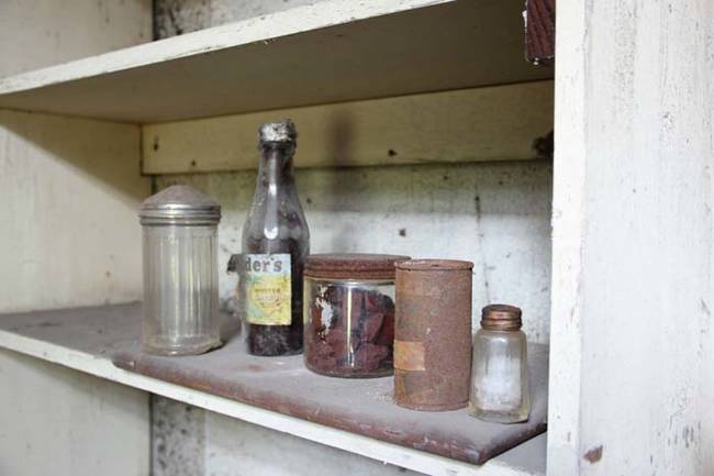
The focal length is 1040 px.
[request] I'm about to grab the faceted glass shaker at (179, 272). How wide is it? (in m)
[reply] My estimate is 0.069 m.
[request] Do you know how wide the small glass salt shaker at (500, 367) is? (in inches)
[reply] Approximately 1.5 in.
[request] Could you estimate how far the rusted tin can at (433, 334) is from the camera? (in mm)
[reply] Maybe 749 mm.
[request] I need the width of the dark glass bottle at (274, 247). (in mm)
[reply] It measures about 59 mm.
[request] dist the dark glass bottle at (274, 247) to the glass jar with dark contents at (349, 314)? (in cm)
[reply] About 12.5 cm.
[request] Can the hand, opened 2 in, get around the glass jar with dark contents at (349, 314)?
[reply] no
